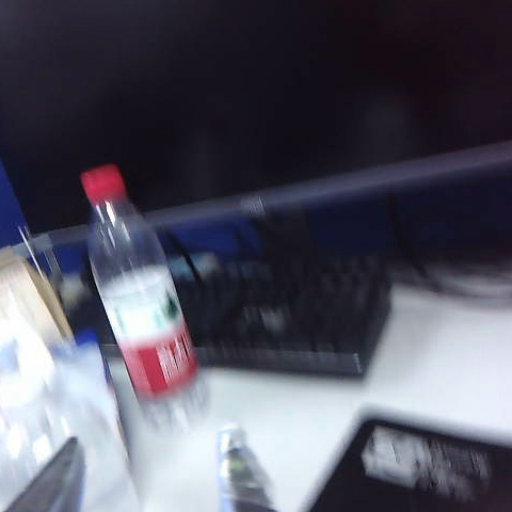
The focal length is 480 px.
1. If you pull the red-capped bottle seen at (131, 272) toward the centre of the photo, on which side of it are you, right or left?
right
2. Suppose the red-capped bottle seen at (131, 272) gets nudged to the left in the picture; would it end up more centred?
no
